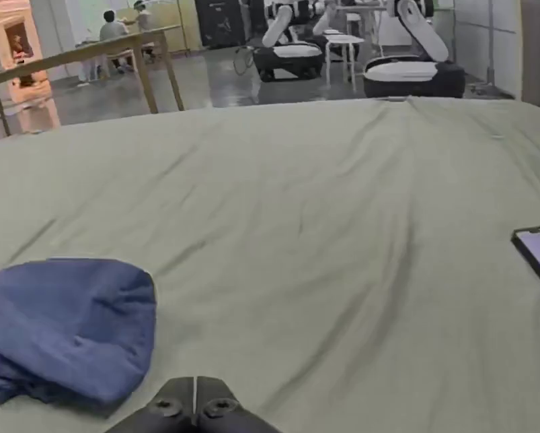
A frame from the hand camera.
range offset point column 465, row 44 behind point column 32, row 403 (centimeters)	307
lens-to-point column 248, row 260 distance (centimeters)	46
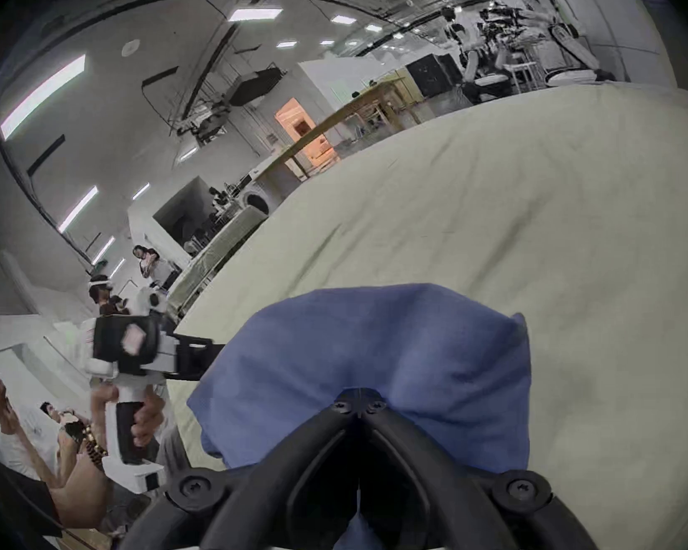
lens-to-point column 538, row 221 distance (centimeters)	15
